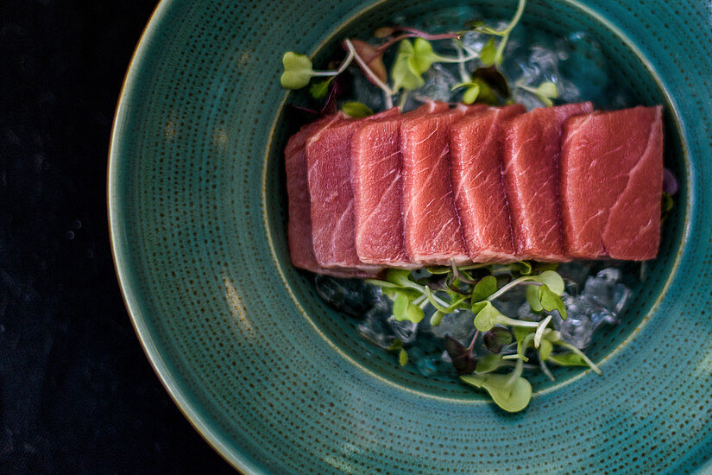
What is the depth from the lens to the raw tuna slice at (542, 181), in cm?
50.6
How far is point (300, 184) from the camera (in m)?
0.52
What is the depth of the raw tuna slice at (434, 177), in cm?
49.9
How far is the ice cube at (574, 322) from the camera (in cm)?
53.2
